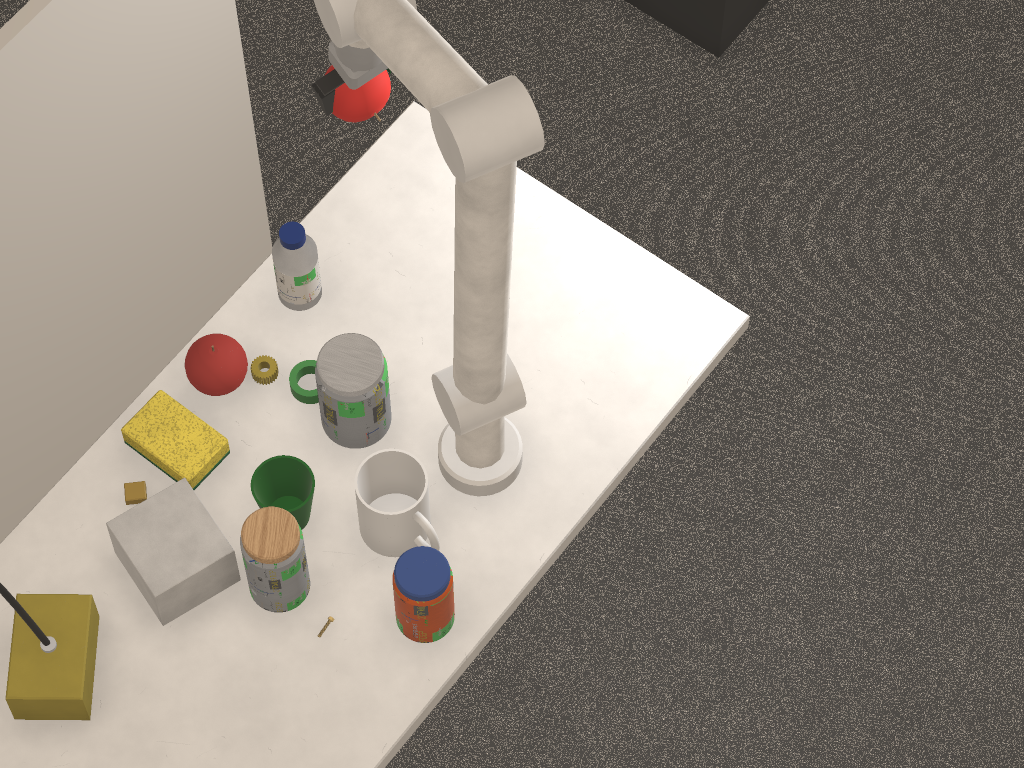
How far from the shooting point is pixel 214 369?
10.045 ft

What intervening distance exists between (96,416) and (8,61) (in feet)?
2.766

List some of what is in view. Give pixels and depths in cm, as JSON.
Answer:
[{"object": "bottle", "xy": [296, 268], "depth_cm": 308.5}, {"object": "gear", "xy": [266, 375], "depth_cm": 310.9}]

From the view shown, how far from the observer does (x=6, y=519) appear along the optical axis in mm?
3744

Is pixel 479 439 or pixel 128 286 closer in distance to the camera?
pixel 479 439

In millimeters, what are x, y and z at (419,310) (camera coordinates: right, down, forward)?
(-109, -87, 3169)

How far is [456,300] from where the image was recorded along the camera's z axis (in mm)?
2708

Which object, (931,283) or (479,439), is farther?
(931,283)

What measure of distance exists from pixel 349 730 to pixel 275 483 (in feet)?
0.976

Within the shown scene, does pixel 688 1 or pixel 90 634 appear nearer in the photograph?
pixel 90 634

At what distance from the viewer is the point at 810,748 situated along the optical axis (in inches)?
151.24

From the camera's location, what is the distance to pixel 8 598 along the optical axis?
283.1 cm

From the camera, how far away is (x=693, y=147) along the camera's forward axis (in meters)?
4.325

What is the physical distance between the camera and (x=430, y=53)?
246.8cm

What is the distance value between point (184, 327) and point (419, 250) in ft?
2.528

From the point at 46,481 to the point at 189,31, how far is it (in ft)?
2.442

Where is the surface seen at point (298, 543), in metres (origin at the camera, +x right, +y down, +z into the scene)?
(-0.228, 0.171, 2.879)

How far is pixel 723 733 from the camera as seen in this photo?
3852mm
